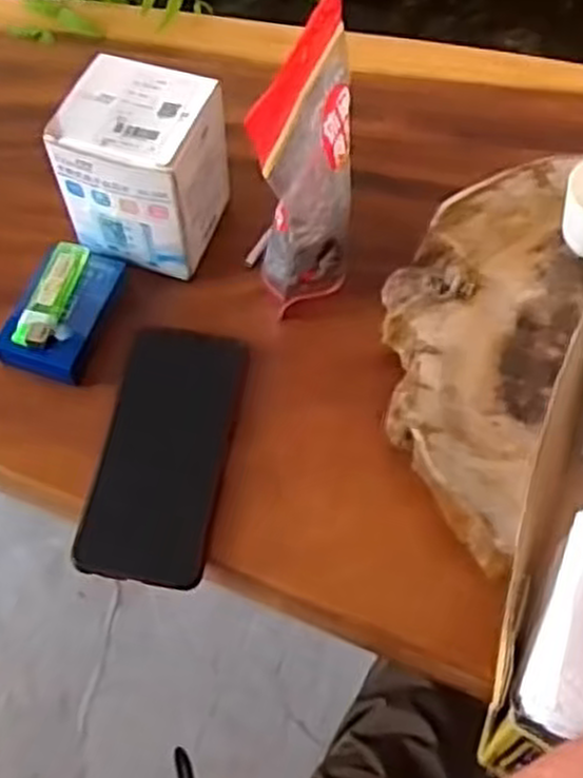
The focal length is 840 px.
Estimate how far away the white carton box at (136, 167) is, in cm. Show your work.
Endpoints: (138, 61), (138, 266)
Actual span ≈ 13.7 cm
Span in pixels = 266 − 61 = 205 px
Depth = focal length × actual span ÷ span in pixels = 840 × 13.7 ÷ 205 = 56.1 cm
